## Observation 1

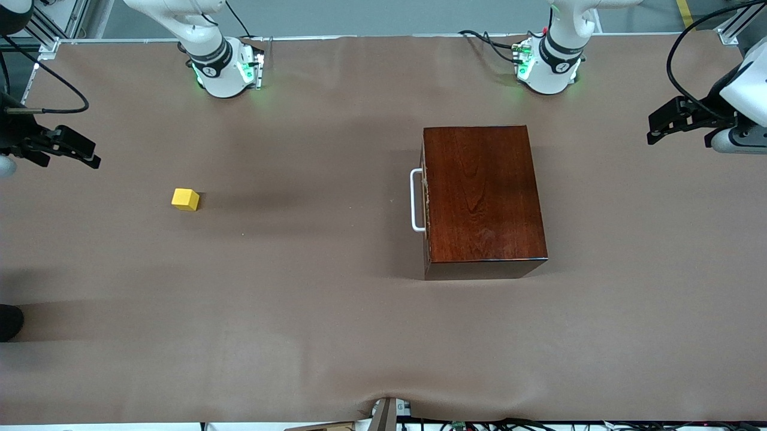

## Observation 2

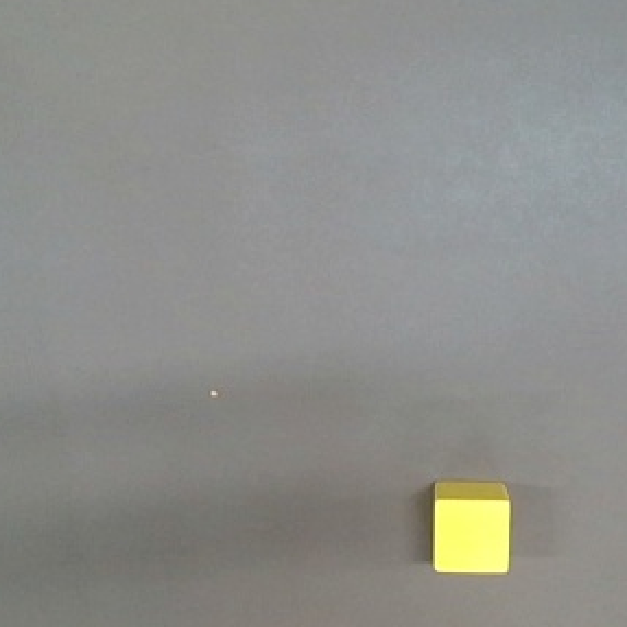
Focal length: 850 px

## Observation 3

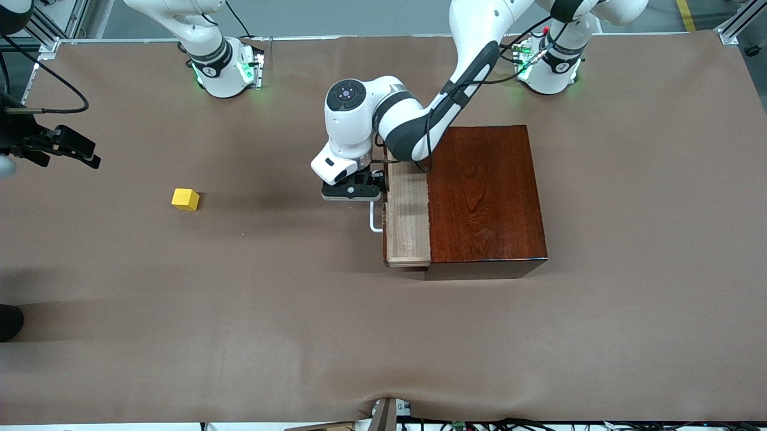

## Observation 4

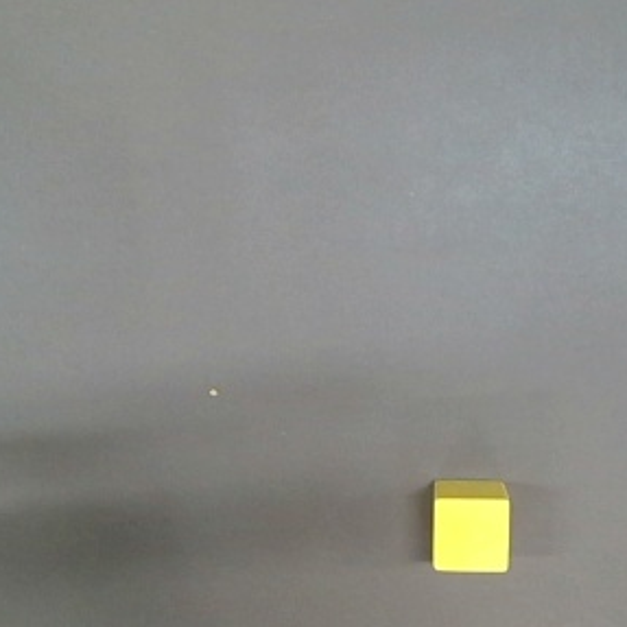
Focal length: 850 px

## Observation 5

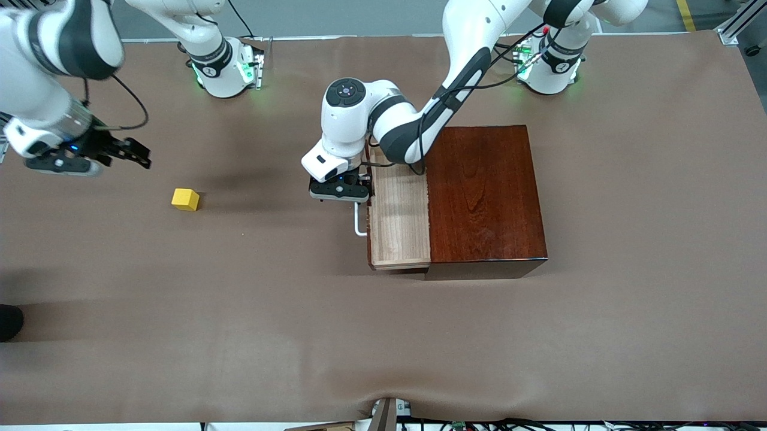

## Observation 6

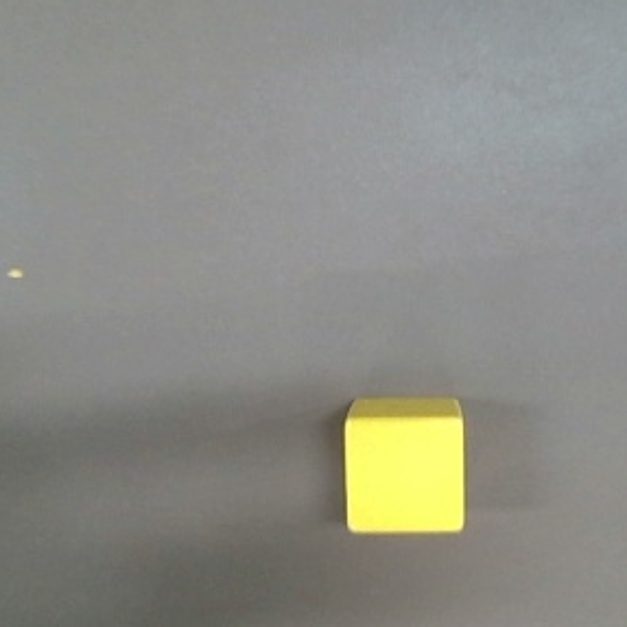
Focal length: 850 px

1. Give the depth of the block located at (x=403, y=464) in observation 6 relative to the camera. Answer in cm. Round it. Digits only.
35
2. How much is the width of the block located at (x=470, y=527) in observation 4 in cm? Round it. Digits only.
5
